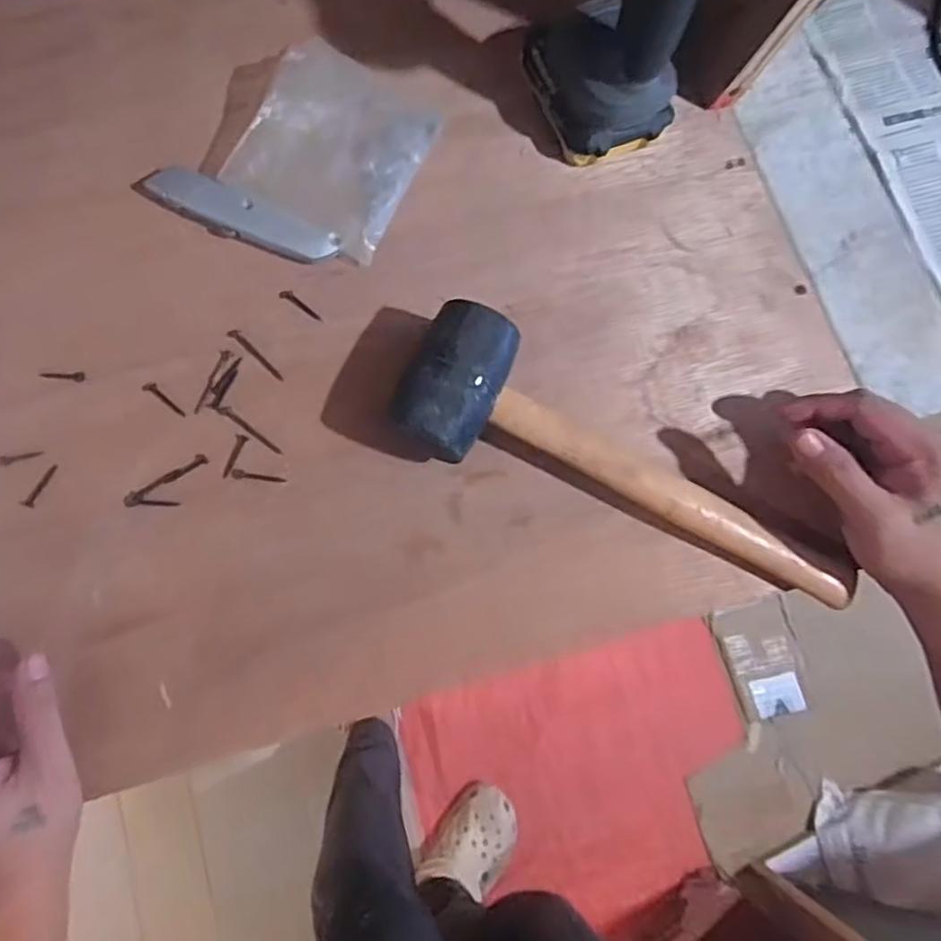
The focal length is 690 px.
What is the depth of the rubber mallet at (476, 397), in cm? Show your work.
Endpoints: (437, 311), (840, 610)
Actual size ≈ 32.0 cm
Size in the image = √((840 - 437)² + (610 - 311)²) = 502 px
Depth = focal length · actual size / size in the image = 690 · 32.0 / 502 = 44.0 cm
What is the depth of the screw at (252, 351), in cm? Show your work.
Endpoints: (229, 330), (283, 378)
Actual size ≈ 5.1 cm
Size in the image = √((283 - 229)² + (378 - 330)²) = 72 px
Depth = focal length · actual size / size in the image = 690 · 5.1 / 72 = 48.9 cm
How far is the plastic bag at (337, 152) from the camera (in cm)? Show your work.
Endpoints: (228, 88), (407, 192)
Actual size ≈ 15.1 cm
Size in the image = √((407 - 228)² + (192 - 88)²) = 207 px
Depth = focal length · actual size / size in the image = 690 · 15.1 / 207 = 50.3 cm
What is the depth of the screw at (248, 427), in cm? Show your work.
Endpoints: (218, 406), (282, 453)
Actual size ≈ 5.5 cm
Size in the image = √((282 - 218)² + (453 - 406)²) = 79 px
Depth = focal length · actual size / size in the image = 690 · 5.5 / 79 = 48.0 cm
